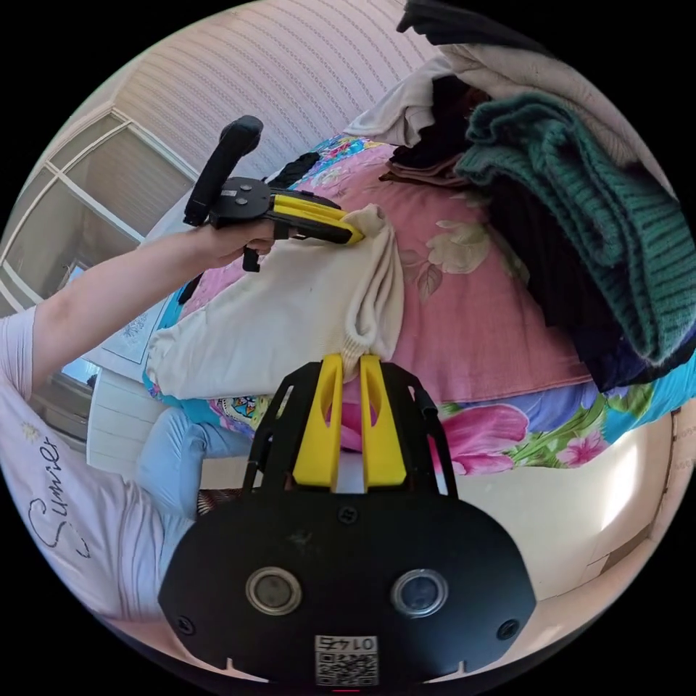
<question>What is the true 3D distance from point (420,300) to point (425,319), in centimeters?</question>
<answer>They're about 2.3 centimeters apart.</answer>
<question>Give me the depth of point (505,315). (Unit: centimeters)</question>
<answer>15.3 centimeters or so.</answer>
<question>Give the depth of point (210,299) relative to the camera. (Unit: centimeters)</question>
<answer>Roughly 56.8 centimeters.</answer>
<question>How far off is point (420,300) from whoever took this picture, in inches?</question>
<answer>It's 8.0 inches away.</answer>
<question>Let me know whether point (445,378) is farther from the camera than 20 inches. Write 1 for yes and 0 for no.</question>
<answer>0</answer>
